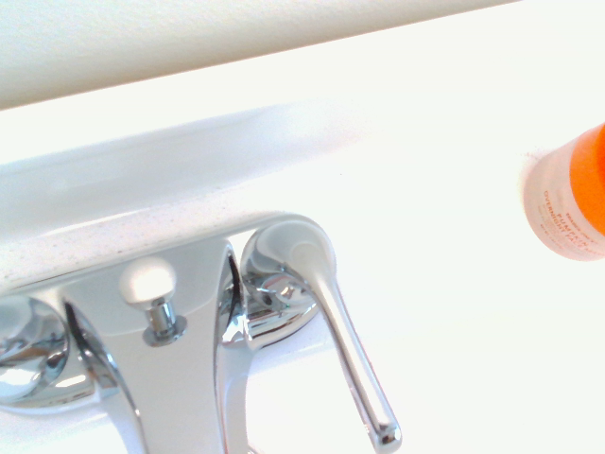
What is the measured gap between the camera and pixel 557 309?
0.905ft

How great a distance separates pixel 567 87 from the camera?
0.990ft

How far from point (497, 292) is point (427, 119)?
0.090m

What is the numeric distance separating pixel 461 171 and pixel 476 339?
0.264 feet

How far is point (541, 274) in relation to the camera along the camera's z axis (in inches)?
10.94

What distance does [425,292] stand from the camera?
0.266m

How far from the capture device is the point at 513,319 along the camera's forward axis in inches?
10.67

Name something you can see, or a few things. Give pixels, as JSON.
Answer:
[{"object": "cold-water handle", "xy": [355, 356]}, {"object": "orange jar", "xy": [573, 195]}]

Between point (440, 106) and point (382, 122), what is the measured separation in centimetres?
3.2

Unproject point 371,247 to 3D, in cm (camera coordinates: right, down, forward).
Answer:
(3.1, 1.2, 26.6)

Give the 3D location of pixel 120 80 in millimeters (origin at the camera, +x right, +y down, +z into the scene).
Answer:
(-88, -68, 278)

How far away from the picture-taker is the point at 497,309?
271 millimetres

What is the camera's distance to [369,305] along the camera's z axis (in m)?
0.260

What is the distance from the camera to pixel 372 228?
26.8 cm

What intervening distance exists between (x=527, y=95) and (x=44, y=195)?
9.23 inches
